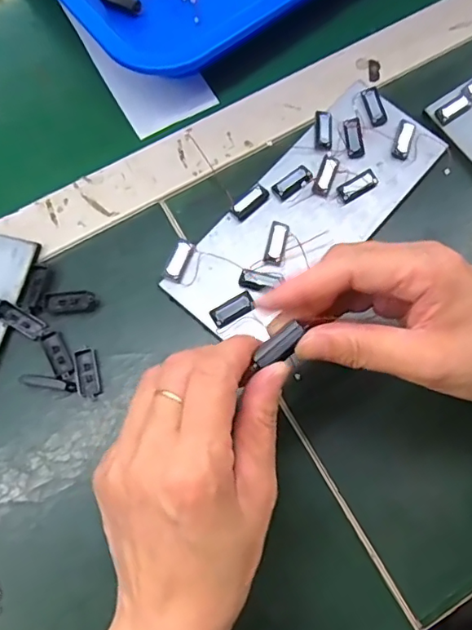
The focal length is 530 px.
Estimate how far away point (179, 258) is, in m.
0.328
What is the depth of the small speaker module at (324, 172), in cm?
34.9
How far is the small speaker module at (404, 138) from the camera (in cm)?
35.8
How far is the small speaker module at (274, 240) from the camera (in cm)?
33.6
